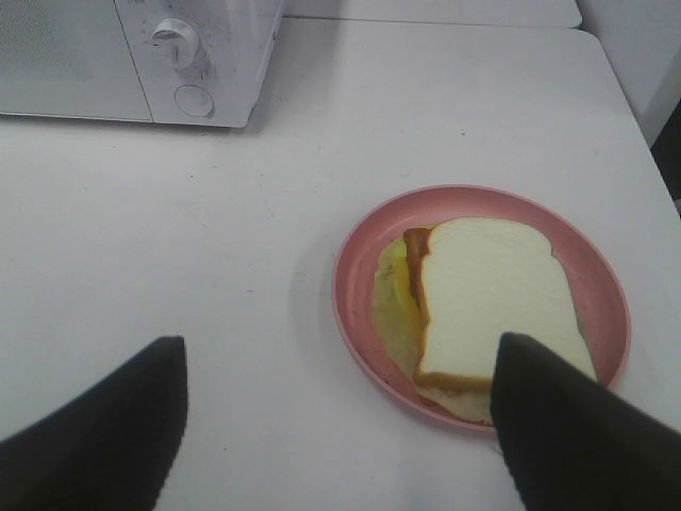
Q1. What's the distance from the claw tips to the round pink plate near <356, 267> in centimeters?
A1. 30.3 centimetres

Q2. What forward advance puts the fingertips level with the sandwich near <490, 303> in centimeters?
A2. 21.4 centimetres

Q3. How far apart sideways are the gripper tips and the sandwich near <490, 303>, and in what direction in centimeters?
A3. 10.4 centimetres right

